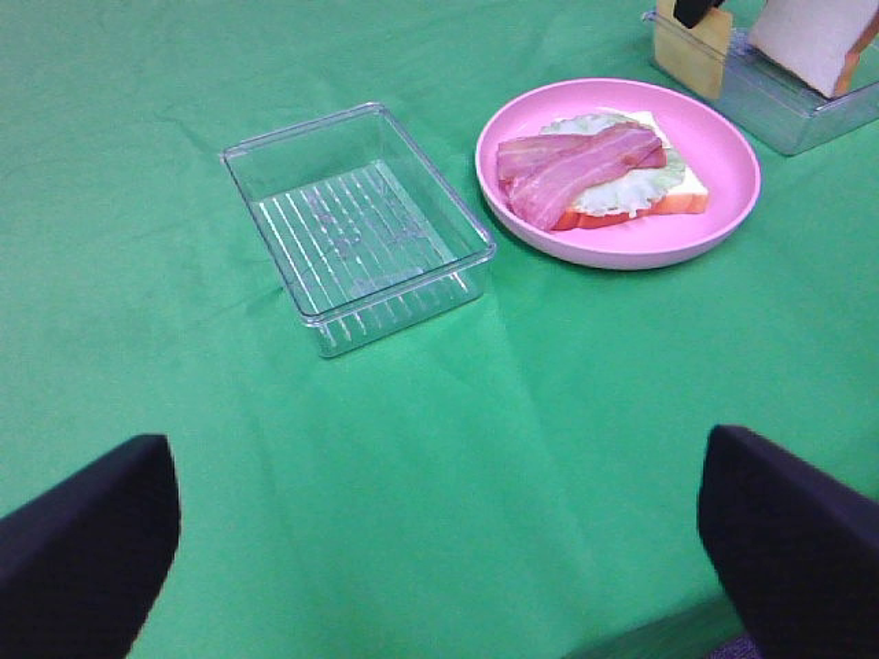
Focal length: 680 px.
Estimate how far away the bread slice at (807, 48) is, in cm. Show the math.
True size: about 9.5 cm
Edges: (758, 48), (863, 48)
Size in the image = 863 - 758 = 105 px
Distance from the camera = focal length * true size / size in the image = 680 * 9.5 / 105 = 61.5 cm
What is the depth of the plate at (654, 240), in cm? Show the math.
True size: about 20.9 cm
Edges: (477, 173), (760, 173)
Size in the image = 760 - 477 = 283 px
Distance from the camera = focal length * true size / size in the image = 680 * 20.9 / 283 = 50.2 cm
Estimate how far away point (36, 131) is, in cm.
61.2
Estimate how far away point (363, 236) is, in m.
0.512
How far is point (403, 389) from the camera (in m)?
0.423
